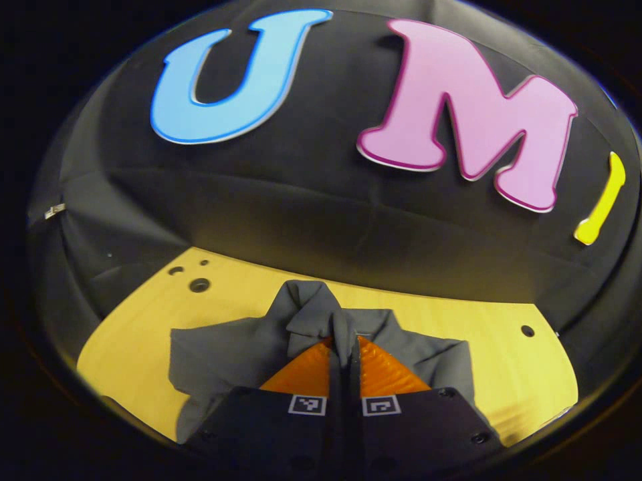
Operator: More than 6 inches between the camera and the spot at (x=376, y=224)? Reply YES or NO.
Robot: YES
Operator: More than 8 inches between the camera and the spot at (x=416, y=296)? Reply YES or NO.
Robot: YES
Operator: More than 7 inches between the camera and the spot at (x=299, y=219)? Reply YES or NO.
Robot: YES
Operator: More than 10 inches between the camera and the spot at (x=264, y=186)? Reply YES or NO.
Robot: YES
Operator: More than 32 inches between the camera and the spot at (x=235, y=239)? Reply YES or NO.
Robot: NO
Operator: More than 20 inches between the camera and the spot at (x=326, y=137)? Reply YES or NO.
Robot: NO
